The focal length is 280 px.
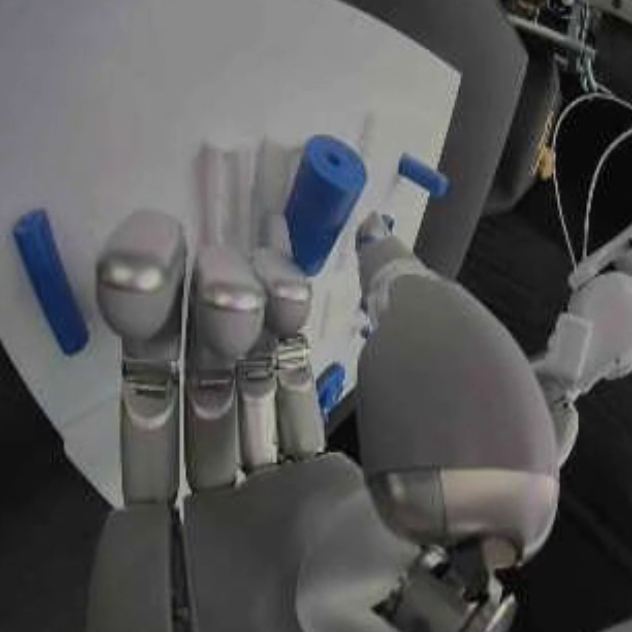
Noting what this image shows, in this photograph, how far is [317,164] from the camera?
11.9cm

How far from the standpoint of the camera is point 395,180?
0.229 meters

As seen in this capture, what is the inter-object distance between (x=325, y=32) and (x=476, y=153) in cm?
36.6

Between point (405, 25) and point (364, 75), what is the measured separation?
0.189 ft

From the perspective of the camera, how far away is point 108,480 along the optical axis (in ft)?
0.545

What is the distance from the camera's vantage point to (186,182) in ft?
0.368

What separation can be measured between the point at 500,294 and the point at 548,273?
73.8cm

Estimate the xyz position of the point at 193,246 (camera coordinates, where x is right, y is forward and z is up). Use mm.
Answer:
(-62, 129, 27)

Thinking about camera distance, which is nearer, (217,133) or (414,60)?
(217,133)

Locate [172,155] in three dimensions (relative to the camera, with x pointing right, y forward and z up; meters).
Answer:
(-0.062, 0.101, 0.054)

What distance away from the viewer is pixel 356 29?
125 millimetres

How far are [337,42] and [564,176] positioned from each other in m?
3.001

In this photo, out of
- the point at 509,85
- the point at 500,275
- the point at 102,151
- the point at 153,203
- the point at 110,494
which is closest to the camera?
the point at 102,151

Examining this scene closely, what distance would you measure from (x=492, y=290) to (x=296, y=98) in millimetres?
1599

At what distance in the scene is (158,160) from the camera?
9.8 centimetres

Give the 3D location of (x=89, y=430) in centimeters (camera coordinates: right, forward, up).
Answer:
(-14.3, 13.6, -6.0)

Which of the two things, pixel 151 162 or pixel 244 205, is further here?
pixel 244 205

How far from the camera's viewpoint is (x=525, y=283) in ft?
4.847

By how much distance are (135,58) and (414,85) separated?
7.78 inches

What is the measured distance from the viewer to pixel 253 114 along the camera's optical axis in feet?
0.382

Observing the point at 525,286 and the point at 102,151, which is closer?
the point at 102,151

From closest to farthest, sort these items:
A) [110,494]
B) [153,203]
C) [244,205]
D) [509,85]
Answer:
1. [153,203]
2. [244,205]
3. [110,494]
4. [509,85]

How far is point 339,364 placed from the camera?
0.337 metres
